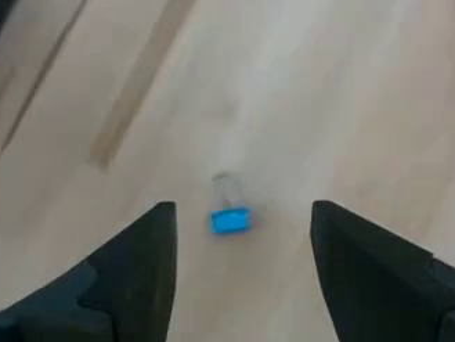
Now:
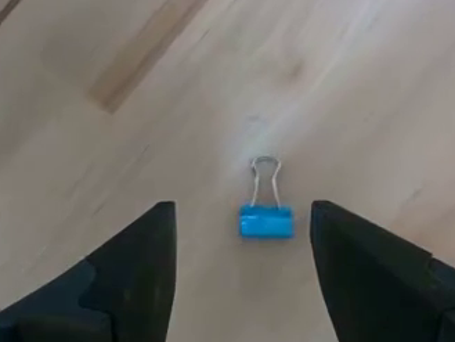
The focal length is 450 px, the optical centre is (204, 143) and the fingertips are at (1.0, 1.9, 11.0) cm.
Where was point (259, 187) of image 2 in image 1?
[224, 195]
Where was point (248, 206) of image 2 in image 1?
[218, 210]
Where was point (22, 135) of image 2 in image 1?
[48, 199]
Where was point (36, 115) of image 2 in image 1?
[55, 183]
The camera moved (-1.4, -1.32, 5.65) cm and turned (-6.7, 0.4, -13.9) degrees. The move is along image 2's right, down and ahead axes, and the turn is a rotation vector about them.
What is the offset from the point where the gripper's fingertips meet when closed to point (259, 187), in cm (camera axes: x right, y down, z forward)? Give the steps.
Match in image 1: (224, 195)
Lens distortion: small
With the camera's turn undone = (224, 195) rotated by (6.7, -0.4, 13.9) degrees = (214, 146)
Parallax in x = 214 - 259 = -45 px
Pixels from centre = 214 - 204 = 10 px
Depth = (focal length * move right - pixels from centre * move ahead) / parallax = (450 * (-1.4) - 10 * 5.65) / (-45) = (-630 - 56.5) / (-45) = -686.5 / (-45) = 15.3 cm
Right of the camera = (x - centre x) * depth / focal length = (259 - 204) * 15.3 / 450 = 1.9 cm
Down from the camera = (y - centre y) * depth / focal length = (187 - 143) * 15.3 / 450 = 1.5 cm
From the fingertips = (right, down, depth) - fingertips = (1.9, 1.5, 15.3) - (1.0, 1.9, 11.0) = (0.9, -0.4, 4.3) cm
Between the fingers? no
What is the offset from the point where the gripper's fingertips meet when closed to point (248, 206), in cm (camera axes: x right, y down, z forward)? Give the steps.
Match in image 1: (218, 210)
Lens distortion: small
With the camera's turn undone = (218, 210) rotated by (6.7, -0.4, 13.9) degrees = (205, 158)
Parallax in y = 158 - 206 = -48 px
Pixels from centre = 158 - 143 = 15 px
Depth = (focal length * move down - pixels from centre * move ahead) / parallax = (450 * (-1.32) - 15 * 5.65) / (-48) = (-594 - 84.75) / (-48) = -678.75 / (-48) = 14.1 cm
Right of the camera = (x - centre x) * depth / focal length = (248 - 204) * 14.1 / 450 = 1.4 cm
Down from the camera = (y - centre y) * depth / focal length = (206 - 143) * 14.1 / 450 = 2.0 cm
From the fingertips = (right, down, depth) - fingertips = (1.4, 2.0, 14.1) - (1.0, 1.9, 11.0) = (0.4, 0.1, 3.1) cm
Between the fingers? no
